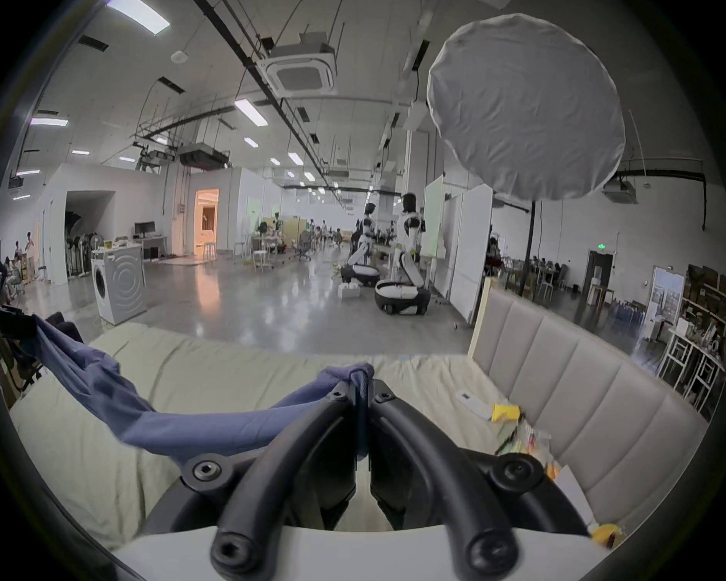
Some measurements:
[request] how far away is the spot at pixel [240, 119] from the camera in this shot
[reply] 4.498 metres
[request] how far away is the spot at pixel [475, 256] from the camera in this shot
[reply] 2.396 metres
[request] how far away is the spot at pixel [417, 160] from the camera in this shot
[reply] 5.093 metres
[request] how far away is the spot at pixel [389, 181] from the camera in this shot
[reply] 6.795 metres
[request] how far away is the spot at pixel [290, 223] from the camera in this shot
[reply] 6.284 metres
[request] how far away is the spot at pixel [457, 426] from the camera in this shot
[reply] 0.522 metres
